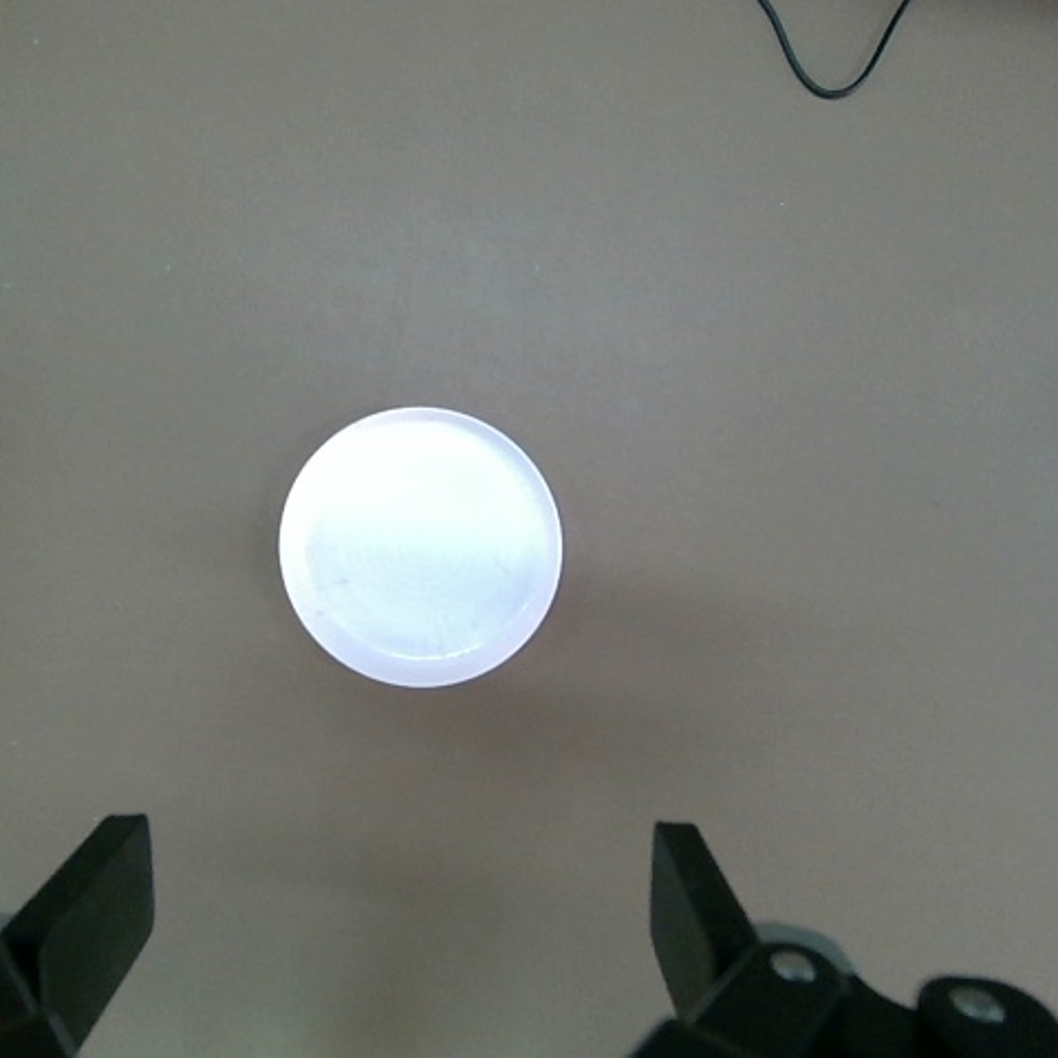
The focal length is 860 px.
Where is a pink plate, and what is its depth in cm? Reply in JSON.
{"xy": [419, 547], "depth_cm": 57.5}
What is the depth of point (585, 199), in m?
0.546
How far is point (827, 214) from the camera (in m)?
0.543
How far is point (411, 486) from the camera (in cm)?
56.8
